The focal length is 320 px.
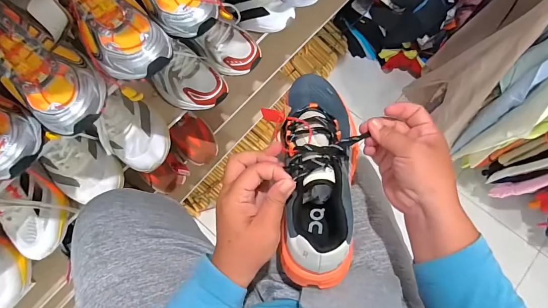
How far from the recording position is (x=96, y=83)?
17.69 inches

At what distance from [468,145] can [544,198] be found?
38.2 centimetres

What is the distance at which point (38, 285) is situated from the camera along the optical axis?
72.7 centimetres

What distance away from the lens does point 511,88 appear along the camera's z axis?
2.726 feet

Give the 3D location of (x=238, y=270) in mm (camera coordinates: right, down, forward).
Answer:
(-35, 115, 321)

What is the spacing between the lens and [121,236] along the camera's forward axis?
45.9cm

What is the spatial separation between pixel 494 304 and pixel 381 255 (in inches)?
5.32

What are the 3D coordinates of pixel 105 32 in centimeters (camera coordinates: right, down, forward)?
(-22.6, -16.2, 43.5)

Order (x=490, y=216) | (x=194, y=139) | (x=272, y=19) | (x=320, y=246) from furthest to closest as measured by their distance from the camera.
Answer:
1. (x=490, y=216)
2. (x=194, y=139)
3. (x=272, y=19)
4. (x=320, y=246)

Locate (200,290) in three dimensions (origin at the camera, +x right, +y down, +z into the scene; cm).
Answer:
(-7.4, 13.7, 32.6)

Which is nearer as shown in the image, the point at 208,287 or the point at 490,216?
the point at 208,287

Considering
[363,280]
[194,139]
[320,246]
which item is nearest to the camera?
[320,246]

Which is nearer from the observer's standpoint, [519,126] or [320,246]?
[320,246]

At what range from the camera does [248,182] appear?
1.078 ft

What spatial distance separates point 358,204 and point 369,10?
1.21 meters

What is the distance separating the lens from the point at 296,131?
0.40 m

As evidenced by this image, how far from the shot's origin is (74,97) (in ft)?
1.36

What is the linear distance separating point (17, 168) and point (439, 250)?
1.633 feet

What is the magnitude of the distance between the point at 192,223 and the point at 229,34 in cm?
37.8

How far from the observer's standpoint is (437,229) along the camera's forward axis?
320 mm

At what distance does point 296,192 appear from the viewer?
35.8 centimetres

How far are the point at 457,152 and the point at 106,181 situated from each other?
105.2 centimetres

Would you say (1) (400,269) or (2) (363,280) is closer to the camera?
(2) (363,280)
